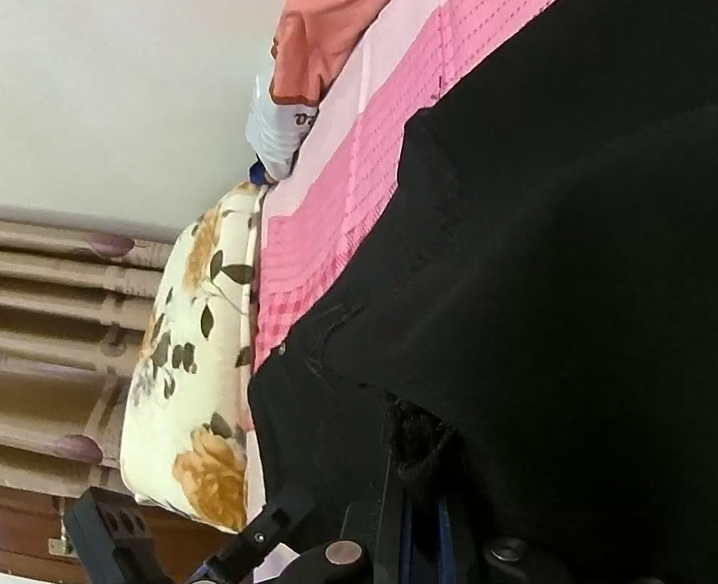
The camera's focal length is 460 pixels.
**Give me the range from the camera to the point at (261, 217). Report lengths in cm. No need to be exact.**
Roughly 76 cm.

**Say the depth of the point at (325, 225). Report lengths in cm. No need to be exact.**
45 cm from the camera.

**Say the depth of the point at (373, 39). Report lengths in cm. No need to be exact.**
I'd say 44 cm.

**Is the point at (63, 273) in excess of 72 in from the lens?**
No

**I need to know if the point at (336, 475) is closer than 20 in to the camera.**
Yes

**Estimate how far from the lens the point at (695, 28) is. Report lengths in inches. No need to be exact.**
4 in or so.

